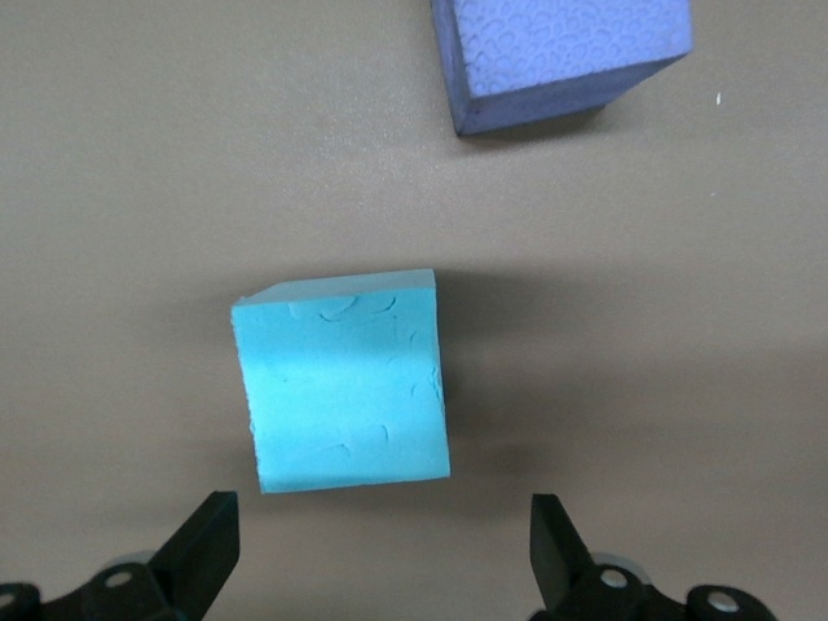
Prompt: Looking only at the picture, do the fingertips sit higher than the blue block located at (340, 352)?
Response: no

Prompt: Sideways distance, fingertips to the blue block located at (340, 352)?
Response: left: 13 mm

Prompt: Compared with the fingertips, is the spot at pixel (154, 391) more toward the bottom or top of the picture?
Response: top

